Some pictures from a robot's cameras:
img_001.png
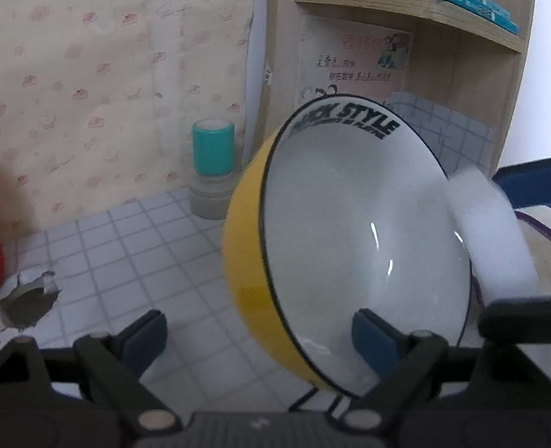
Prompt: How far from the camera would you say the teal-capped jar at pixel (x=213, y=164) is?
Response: 21.8 centimetres.

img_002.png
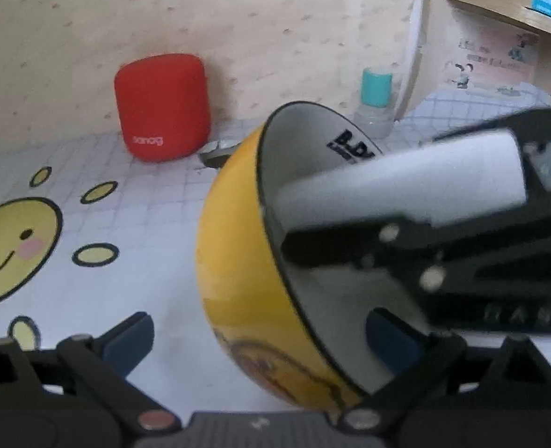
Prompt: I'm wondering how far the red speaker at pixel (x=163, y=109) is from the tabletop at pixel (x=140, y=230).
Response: About 9.4 centimetres apart.

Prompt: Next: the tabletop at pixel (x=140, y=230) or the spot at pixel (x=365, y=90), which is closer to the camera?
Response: Closer: the tabletop at pixel (x=140, y=230)

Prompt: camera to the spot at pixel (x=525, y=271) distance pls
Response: 8.1 centimetres or so.

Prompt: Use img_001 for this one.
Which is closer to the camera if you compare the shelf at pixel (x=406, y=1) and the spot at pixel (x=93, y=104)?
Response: Going with the shelf at pixel (x=406, y=1).

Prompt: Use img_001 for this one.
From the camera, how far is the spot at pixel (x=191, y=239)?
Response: Around 21.3 centimetres.

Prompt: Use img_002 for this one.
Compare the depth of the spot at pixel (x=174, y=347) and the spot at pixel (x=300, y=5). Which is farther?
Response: The spot at pixel (x=300, y=5) lies farther out.

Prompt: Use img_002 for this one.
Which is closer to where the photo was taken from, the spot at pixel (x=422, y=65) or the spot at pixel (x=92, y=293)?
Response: The spot at pixel (x=92, y=293).

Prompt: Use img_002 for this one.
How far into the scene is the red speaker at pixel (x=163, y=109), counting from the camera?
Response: The depth is 24.8 centimetres.

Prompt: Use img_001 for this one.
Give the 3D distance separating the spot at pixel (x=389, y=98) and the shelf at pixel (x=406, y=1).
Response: I'd say 18.1 centimetres.

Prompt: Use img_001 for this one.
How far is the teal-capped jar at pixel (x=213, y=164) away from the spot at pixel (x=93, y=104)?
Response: Roughly 8.5 centimetres in a straight line.

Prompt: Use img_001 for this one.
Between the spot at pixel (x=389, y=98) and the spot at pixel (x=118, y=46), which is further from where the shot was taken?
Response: The spot at pixel (x=389, y=98), it's more distant.

